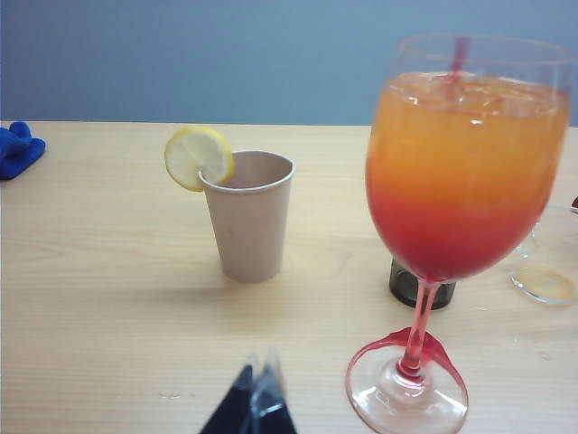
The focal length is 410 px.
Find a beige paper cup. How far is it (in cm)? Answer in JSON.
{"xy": [247, 205], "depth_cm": 29.9}
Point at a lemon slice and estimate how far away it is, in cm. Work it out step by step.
Location: (197, 148)
Opposite edges: (166, 169), (227, 144)
Size in the image = sqrt((227 - 166)^2 + (169 - 144)^2) = 66 px
Actual size ≈ 5.3 cm
Depth = focal length * actual size / size in the image = 410 * 5.3 / 66 = 32.9 cm
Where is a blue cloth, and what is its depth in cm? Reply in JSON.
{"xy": [21, 149], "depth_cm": 53.1}
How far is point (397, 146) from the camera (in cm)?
15.7
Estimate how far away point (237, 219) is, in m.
0.307
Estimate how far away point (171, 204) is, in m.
0.461
